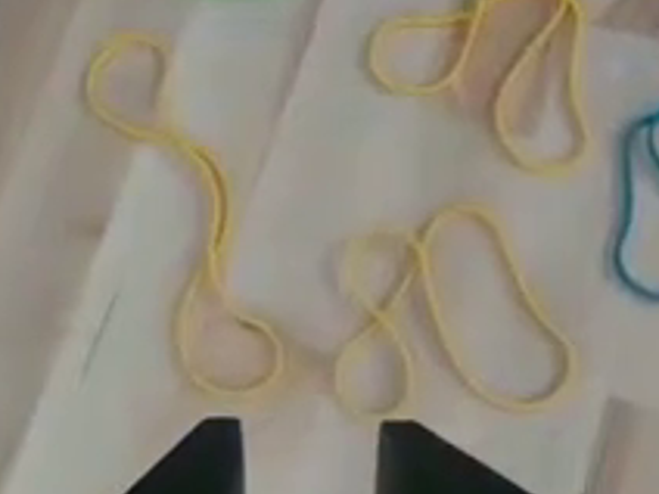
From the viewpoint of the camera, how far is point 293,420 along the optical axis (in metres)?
0.330

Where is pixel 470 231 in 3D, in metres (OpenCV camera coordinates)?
(0.047, -0.005, 0.349)

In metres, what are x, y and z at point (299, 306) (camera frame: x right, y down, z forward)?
(-0.011, 0.020, 0.342)

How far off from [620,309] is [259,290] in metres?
0.118

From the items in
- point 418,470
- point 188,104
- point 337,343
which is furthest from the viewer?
point 188,104

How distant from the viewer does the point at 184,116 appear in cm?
36.7

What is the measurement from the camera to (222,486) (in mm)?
87

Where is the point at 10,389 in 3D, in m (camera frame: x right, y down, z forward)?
(-0.109, 0.049, 0.336)

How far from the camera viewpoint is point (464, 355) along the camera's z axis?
0.335 metres

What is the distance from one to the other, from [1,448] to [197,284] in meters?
0.086

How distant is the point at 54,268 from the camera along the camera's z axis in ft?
1.148

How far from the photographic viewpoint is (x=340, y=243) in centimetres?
34.9

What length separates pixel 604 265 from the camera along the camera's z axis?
0.343m

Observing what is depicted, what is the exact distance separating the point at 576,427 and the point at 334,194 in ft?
0.365

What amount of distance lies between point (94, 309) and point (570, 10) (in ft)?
0.651

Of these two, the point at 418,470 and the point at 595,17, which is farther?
the point at 595,17

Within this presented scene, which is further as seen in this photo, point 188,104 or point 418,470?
point 188,104

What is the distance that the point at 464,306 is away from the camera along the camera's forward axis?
341 mm

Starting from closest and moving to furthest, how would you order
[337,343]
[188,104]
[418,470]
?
[418,470] < [337,343] < [188,104]

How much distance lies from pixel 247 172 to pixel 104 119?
0.057 meters

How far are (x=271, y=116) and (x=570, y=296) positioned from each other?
0.395 ft

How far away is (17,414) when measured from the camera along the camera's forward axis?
33.3cm

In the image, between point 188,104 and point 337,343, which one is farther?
point 188,104
